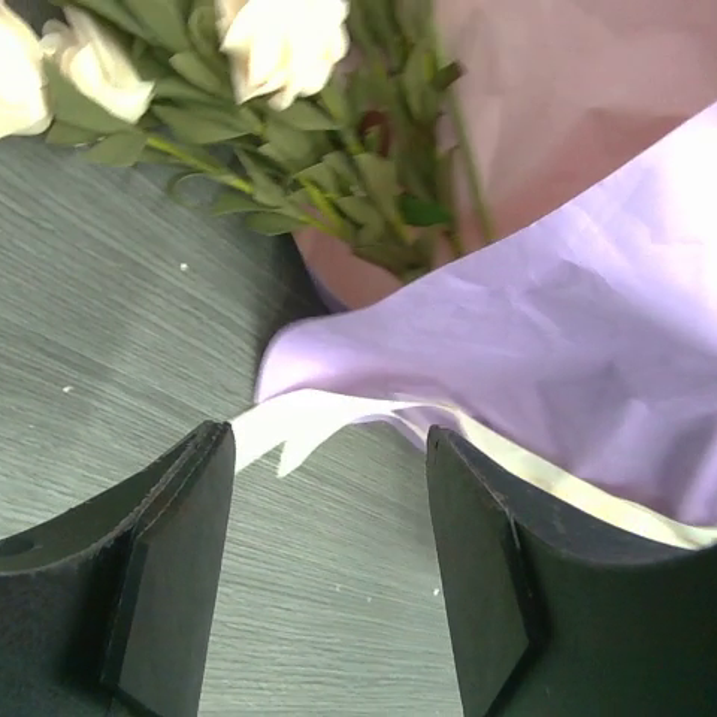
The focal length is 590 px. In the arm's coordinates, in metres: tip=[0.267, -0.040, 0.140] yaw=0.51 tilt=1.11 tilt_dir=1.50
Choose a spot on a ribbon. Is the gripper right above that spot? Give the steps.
Ribbon: pixel (299, 421)
Spot straight below the gripper: (99, 401)
Offset right in the picture ≈ 0.107 m
Offset up in the picture ≈ -0.019 m
Picture right, in the arm's axes = (cos(yaw), sin(yaw)) = (cos(0.51), sin(0.51)) = (0.873, 0.488)
Picture up, in the arm's axes = (-sin(yaw), cos(yaw)) = (-0.488, 0.873)
Move = offset right * picture right + offset up * picture up = 0.107 * (0.873, 0.488) + (-0.019) * (-0.488, 0.873) = (0.103, 0.036) m
Target = tip + move = (0.267, -0.040) + (0.103, 0.036) = (0.370, -0.004) m
Length of the move = sqrt(0.103^2 + 0.036^2) = 0.109 m
Lined up (within 0.02 m)? 0.109 >= 0.02, so no
